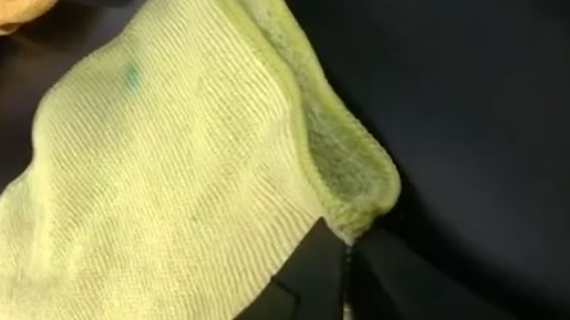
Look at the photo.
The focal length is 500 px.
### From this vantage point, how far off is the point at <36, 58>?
258 millimetres

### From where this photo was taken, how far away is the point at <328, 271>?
78 millimetres

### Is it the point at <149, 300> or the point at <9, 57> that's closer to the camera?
The point at <149, 300>

